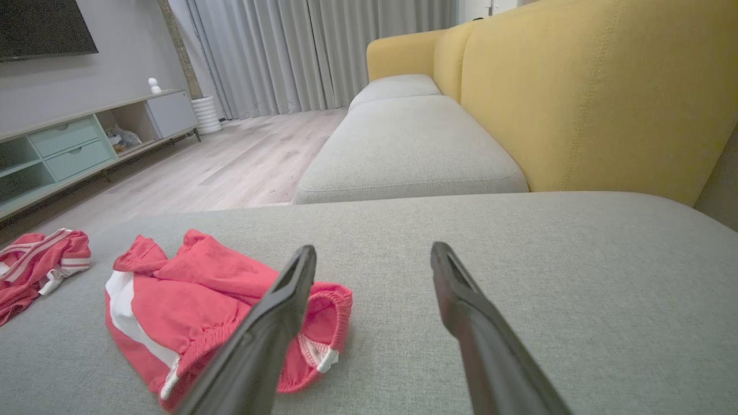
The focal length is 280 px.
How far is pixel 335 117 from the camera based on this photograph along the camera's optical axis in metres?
3.081

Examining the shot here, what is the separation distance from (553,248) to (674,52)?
41.8 centimetres

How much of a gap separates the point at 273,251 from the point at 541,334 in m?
0.321

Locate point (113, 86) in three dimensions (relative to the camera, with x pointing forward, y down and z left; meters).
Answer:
(2.315, -1.230, 2.173)

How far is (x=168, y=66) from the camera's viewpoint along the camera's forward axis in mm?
2862

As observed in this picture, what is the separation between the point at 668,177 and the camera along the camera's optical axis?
0.524 m

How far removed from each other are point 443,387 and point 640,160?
1.941 feet

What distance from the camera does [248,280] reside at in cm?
29.2

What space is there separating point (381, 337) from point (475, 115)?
1.161m

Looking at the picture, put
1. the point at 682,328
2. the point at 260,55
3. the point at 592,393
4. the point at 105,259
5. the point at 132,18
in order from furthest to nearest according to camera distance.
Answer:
1. the point at 260,55
2. the point at 132,18
3. the point at 105,259
4. the point at 682,328
5. the point at 592,393

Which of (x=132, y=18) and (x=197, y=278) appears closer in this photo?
(x=197, y=278)

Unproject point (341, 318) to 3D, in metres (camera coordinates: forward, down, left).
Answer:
(0.232, 0.071, 0.023)

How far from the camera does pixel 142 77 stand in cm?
258.7

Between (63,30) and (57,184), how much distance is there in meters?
1.203

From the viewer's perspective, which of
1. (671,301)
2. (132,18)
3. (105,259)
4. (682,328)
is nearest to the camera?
(682,328)

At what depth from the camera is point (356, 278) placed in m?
0.324

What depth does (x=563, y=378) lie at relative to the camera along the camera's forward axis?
21.3cm

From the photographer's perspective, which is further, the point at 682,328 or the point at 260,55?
the point at 260,55

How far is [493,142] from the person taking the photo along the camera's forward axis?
2.560 ft

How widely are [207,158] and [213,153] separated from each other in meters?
0.130

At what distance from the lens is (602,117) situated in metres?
0.492

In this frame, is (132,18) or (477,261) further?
(132,18)

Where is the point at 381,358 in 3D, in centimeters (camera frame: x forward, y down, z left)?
(24.5, 11.0, -1.1)
